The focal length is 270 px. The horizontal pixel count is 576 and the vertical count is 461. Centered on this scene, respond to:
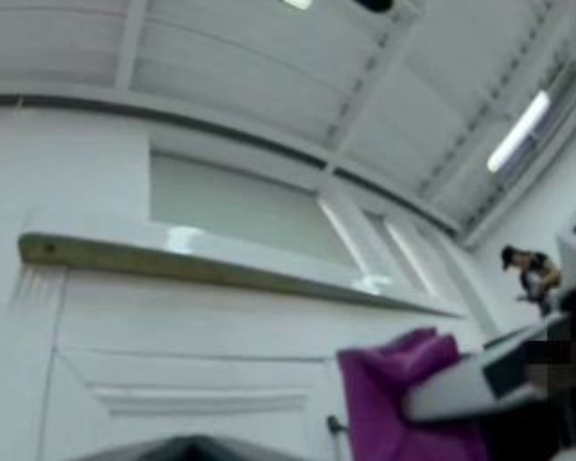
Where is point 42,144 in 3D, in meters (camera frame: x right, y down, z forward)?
(-1.246, -0.570, 1.084)

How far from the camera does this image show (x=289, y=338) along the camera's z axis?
300mm

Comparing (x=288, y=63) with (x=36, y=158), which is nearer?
(x=36, y=158)

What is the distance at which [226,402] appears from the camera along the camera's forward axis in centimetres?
20.0

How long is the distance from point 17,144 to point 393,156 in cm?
337.8

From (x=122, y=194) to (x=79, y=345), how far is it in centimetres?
111.6

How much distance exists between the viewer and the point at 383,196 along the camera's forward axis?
128.19 inches

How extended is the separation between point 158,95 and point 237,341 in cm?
219.3

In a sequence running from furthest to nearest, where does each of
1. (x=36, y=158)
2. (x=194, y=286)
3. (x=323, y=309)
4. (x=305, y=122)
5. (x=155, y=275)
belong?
(x=305, y=122), (x=36, y=158), (x=323, y=309), (x=194, y=286), (x=155, y=275)

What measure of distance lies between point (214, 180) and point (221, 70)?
87.2 cm

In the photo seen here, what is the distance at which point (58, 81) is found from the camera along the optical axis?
1.406m

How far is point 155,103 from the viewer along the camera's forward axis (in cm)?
176.1

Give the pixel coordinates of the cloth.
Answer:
[417,420]

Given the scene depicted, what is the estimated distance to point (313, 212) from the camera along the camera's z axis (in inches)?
93.09

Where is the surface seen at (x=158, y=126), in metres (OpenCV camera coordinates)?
(-0.869, -0.800, 1.820)

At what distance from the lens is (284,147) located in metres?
2.581

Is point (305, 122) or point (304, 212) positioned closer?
point (304, 212)

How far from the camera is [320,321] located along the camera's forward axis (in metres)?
0.354
